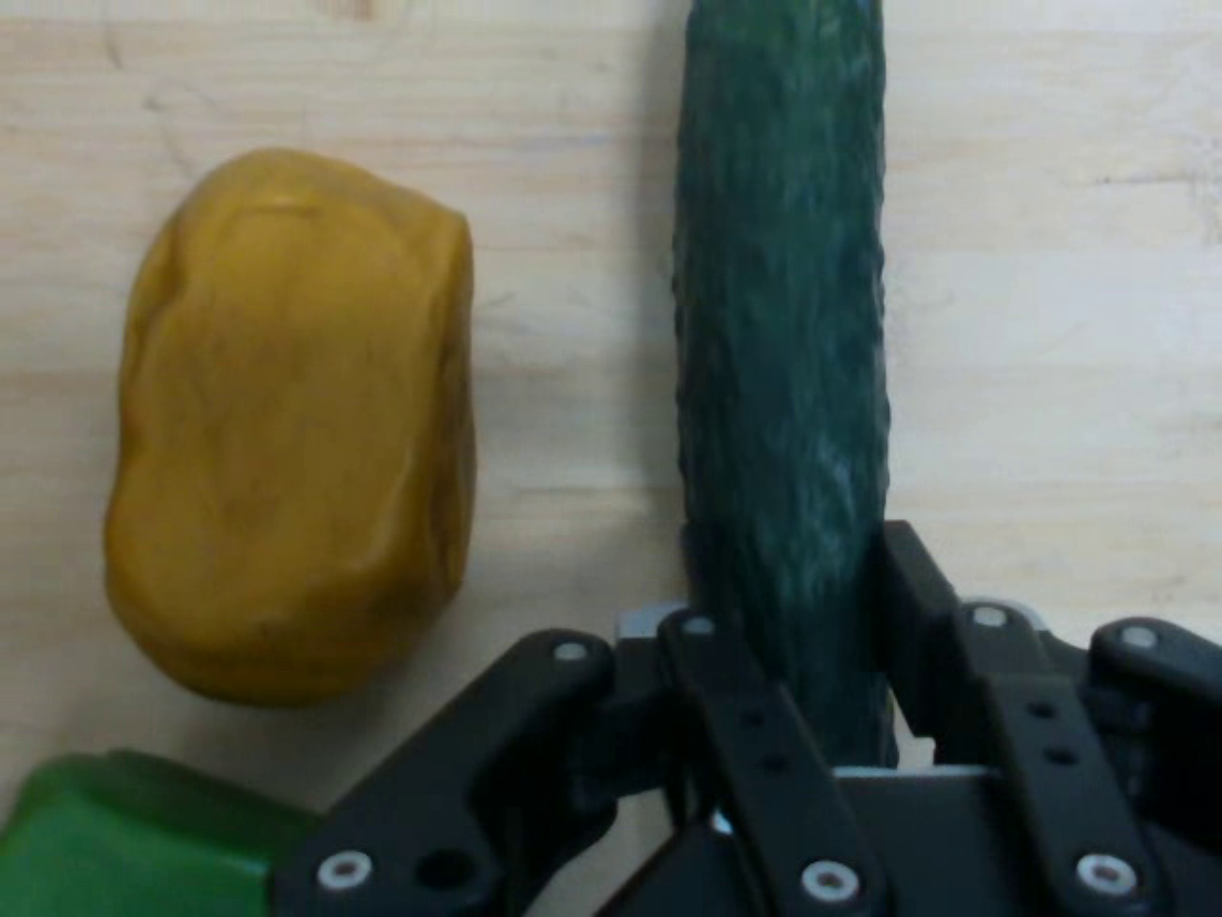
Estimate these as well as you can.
[request] how long is the potato
(in cm)
[reply] 9
[request] Grasp planning: width of the potato (cm)?
[reply] 6
